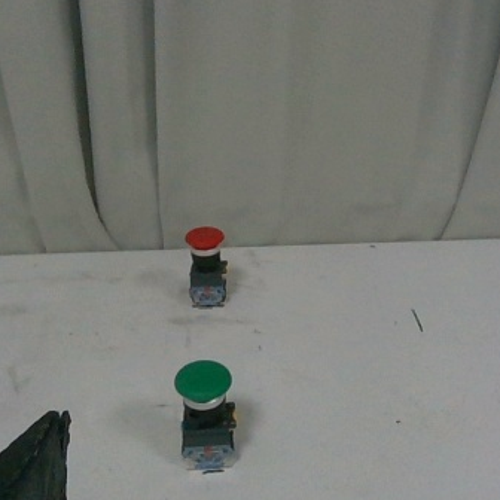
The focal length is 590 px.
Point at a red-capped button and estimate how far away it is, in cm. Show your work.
Location: (204, 237)
Edges: (186, 238), (223, 238)
Apparent size = 223 - 186 = 37 px
True size: about 3.6 cm
Depth = focal length * true size / apparent size = 590 * 3.6 / 37 = 57.4 cm
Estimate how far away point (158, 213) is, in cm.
68.0
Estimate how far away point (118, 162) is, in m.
0.634
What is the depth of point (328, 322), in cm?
57.9
